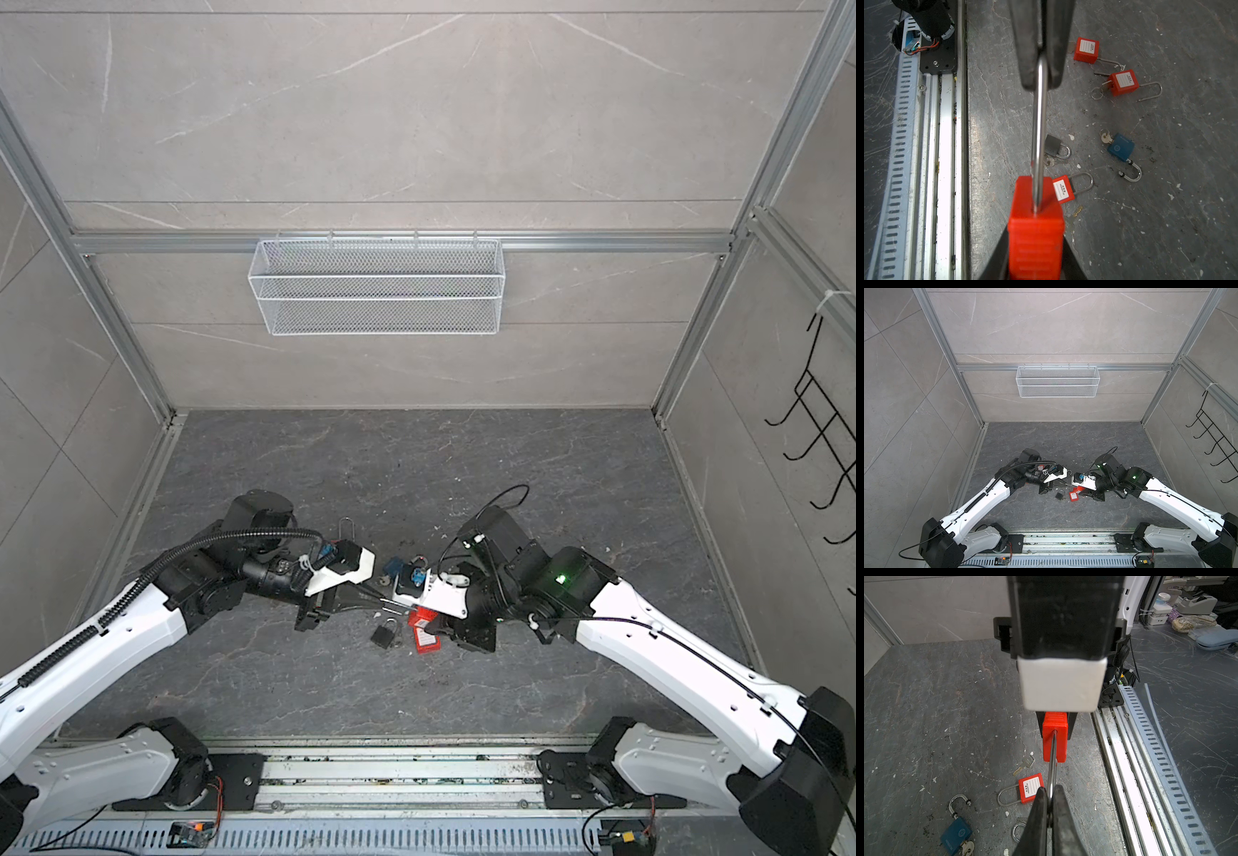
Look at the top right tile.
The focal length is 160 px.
Where is the labelled lock near <1063, 191> left-right relative to the gripper fingers, and how far? No need to be exact. Tell me briefly.
Looks like 52 millimetres to the right.
Is the blue lock near <1120, 146> less than 200 millimetres away from the gripper tips or not? (Y/N)
N
Which is closer to the gripper's jaws: the grey lock near <1053, 145>, or the red lock near <1036, 233>? Tell me briefly.
The red lock is the closer one.
Give the two-axis move, ignoring depth, that centers the gripper on the silver shackle near <1039, 121>. No need to be exact. Tell me briefly.
Go 3 millimetres to the right and 68 millimetres up.
By how much should the gripper move forward to bring its tips level with the yellowish key near <1078, 210>? No need to be exact. Tell me briefly.
Roughly 126 millimetres.
Robot, how far forward along the tool axis is the labelled lock near <1063, 191> from your fingertips? No need to be exact. Tell me briefly.
The labelled lock near <1063, 191> is 132 millimetres ahead.
From the wrist camera view, is the yellowish key near <1078, 210> on the gripper's left side? (Y/N)
N
